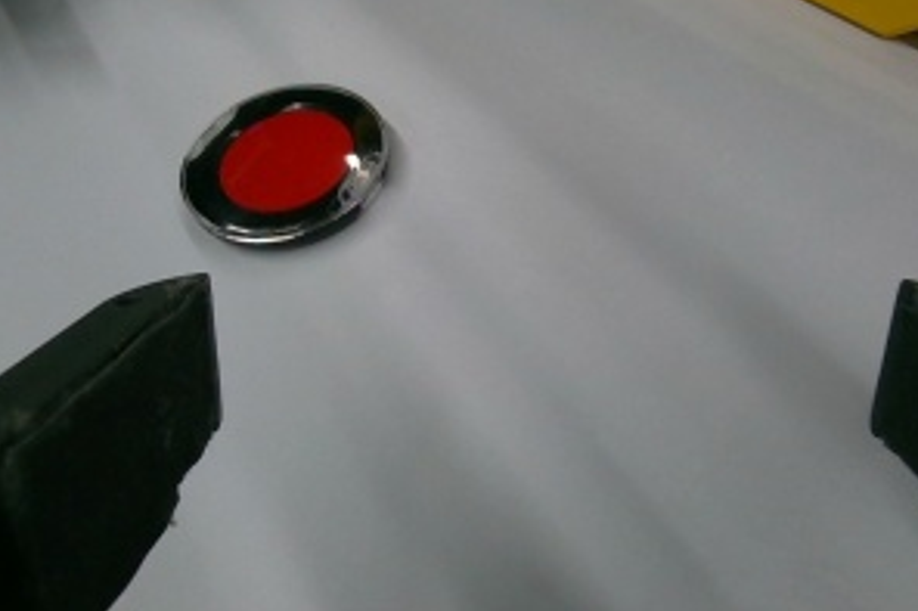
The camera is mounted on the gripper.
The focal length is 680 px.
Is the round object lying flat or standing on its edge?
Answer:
It is lying flat on the surface.
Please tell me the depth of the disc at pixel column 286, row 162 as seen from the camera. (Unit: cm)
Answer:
19.8
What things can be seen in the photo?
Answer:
A red and black disc, two dark gripper fingers, part of a yellow object, and a pale surface
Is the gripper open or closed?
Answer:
Open
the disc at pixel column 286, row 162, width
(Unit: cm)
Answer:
6.1
